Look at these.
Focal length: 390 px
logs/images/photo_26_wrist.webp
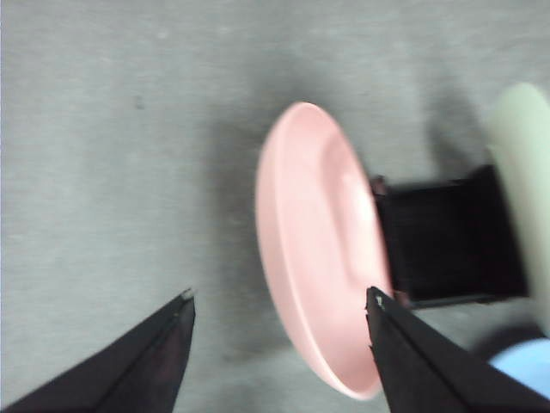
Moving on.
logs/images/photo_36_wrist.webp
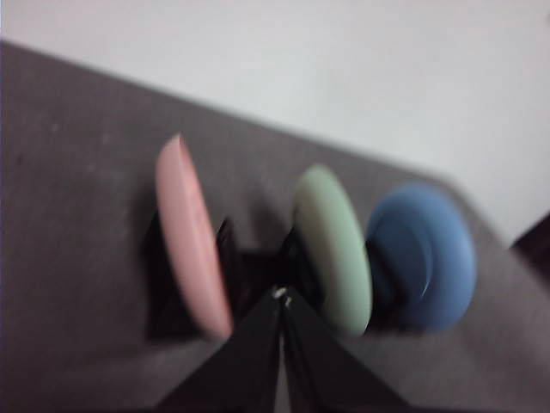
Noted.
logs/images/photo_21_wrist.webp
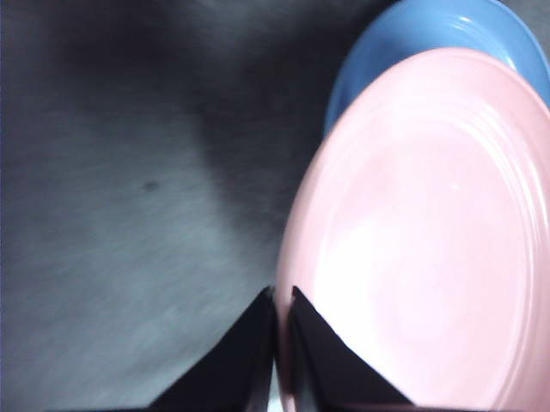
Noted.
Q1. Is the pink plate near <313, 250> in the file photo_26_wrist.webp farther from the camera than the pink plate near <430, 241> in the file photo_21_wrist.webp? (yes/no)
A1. yes

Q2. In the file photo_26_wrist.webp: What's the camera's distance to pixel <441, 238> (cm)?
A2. 37.1 cm

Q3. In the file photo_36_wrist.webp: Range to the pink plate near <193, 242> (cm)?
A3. 28.6 cm

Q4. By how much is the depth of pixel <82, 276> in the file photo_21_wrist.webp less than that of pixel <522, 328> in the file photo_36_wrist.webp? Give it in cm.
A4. 53.3 cm

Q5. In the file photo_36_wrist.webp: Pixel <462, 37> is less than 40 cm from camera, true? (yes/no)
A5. no

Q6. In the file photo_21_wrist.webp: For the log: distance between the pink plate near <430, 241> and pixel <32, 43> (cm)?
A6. 21.1 cm

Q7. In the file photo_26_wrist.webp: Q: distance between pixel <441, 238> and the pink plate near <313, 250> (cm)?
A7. 14.5 cm

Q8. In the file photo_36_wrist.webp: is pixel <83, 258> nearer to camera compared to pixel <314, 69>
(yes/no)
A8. yes

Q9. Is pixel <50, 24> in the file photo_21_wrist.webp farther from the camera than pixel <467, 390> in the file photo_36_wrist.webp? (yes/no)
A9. no

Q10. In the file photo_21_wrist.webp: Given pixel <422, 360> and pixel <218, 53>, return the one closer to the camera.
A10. pixel <422, 360>

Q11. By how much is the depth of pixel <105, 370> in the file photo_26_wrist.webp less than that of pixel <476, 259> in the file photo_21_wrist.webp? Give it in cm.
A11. 11.9 cm

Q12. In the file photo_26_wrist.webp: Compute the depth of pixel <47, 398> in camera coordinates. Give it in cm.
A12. 7.1 cm

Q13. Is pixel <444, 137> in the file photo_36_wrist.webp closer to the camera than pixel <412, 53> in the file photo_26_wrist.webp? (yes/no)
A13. no

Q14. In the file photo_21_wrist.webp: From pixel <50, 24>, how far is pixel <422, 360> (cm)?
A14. 23.7 cm

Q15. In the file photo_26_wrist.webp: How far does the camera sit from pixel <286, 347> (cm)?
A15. 35.0 cm

